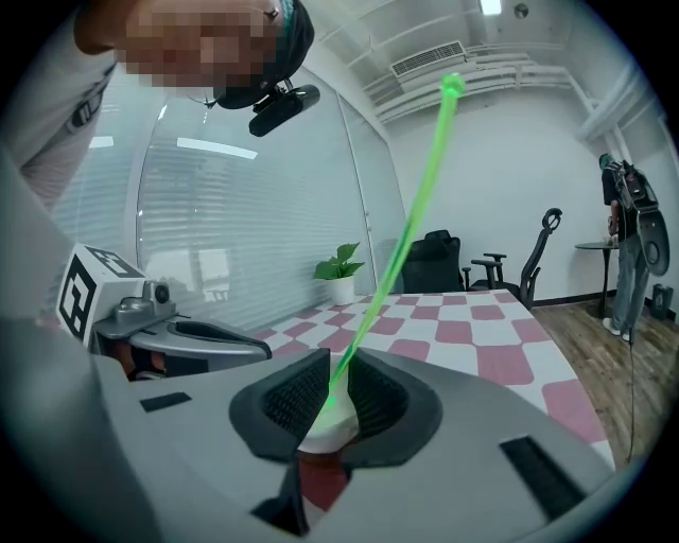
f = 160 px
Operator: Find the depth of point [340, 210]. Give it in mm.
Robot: 856 mm.
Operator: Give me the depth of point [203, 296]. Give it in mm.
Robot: 354 mm.
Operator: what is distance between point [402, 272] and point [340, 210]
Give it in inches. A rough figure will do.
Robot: 32 in.
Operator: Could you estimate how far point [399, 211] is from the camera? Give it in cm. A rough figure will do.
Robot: 165 cm.
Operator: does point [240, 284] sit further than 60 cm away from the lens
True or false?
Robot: False.
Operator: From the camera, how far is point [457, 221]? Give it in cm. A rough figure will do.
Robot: 162 cm.
